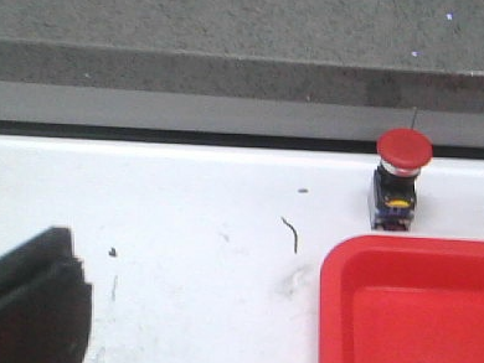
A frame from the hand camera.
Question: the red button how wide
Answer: approx. 37 mm

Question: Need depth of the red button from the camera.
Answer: approx. 423 mm

